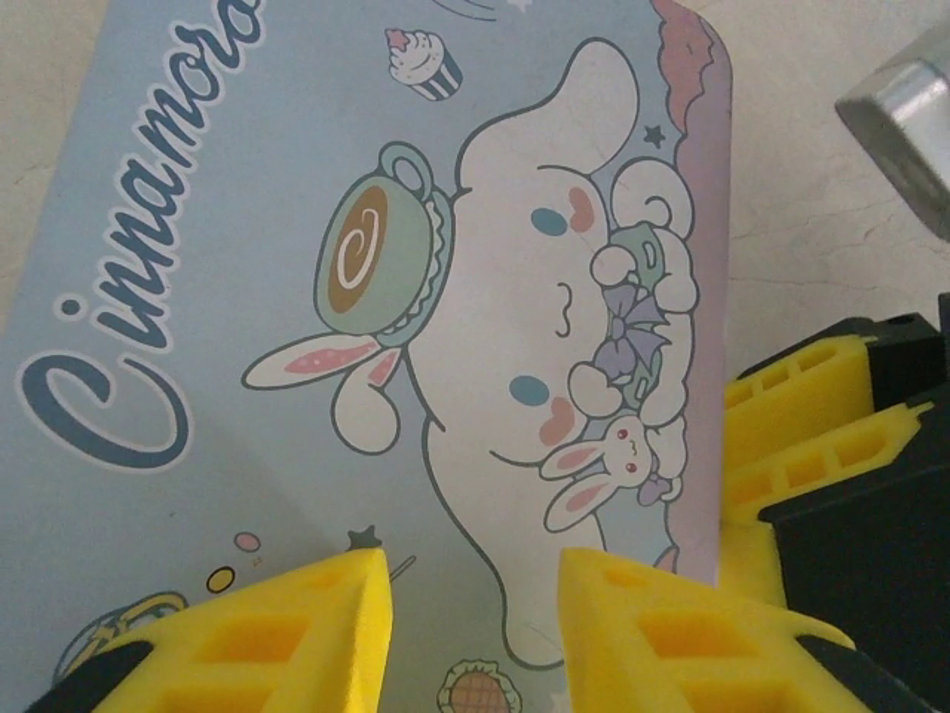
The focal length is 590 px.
I'm the arm. In my wrist camera, how far is the pale blue cartoon-printed tin box at pixel <447, 297> above or below where I'm pointing, in inches?

1.4 in up

how far do I still have to push forward to be even with the pale blue cartoon-printed tin box at pixel <447, 297>
Measure in inches.

1.3 in

